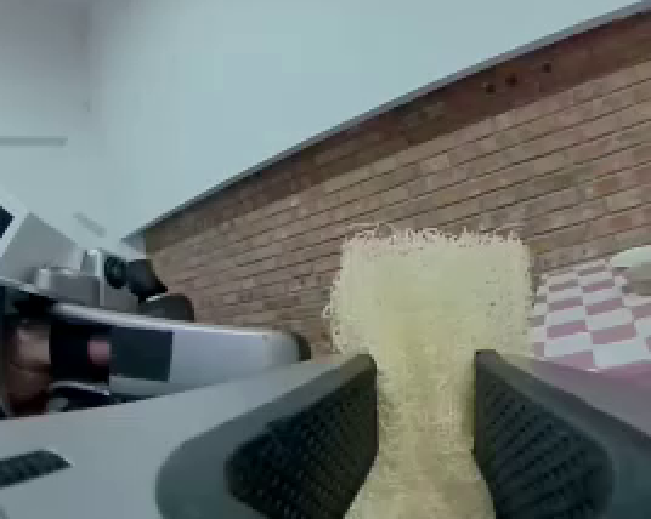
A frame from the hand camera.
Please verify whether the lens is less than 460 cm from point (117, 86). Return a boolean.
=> true
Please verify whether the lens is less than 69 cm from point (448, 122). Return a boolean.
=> false
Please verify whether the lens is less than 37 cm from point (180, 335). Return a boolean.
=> true
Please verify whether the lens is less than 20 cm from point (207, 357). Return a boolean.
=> true
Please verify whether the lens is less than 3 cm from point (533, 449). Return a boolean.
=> false
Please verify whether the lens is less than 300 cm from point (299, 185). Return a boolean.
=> true
